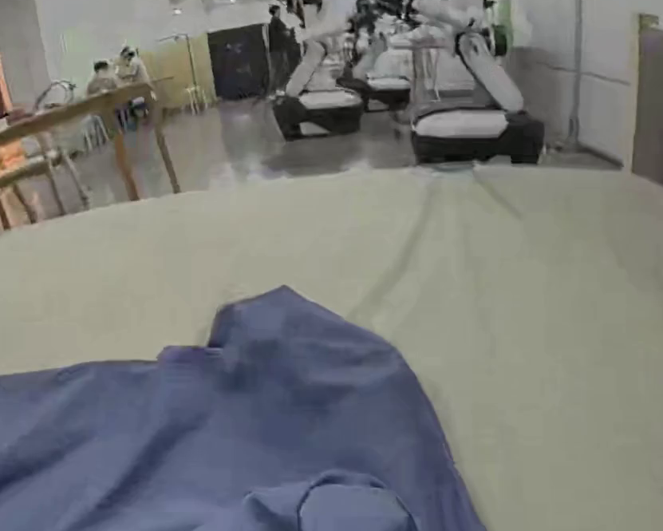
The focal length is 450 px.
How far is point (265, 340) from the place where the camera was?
346 millimetres

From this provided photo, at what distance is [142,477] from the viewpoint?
28.4cm

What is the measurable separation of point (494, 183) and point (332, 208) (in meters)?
0.316

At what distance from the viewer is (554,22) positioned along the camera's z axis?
2.783m

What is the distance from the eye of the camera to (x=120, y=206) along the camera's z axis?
40.11 inches

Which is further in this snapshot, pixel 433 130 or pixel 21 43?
pixel 21 43

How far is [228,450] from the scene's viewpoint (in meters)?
0.299

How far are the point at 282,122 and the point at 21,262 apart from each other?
3.009 m

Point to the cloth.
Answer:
(117, 493)

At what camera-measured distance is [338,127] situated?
11.818ft

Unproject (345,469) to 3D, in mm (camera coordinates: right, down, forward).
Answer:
(8, 127, 263)

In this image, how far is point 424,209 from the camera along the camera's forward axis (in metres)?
0.723

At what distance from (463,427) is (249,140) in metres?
4.202

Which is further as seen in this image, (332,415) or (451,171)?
(451,171)

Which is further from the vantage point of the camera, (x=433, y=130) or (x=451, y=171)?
(x=433, y=130)

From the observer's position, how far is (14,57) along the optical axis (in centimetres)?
540.0

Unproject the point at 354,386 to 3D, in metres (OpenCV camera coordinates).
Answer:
(0.016, 0.082, 0.303)

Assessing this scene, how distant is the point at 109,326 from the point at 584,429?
512 millimetres
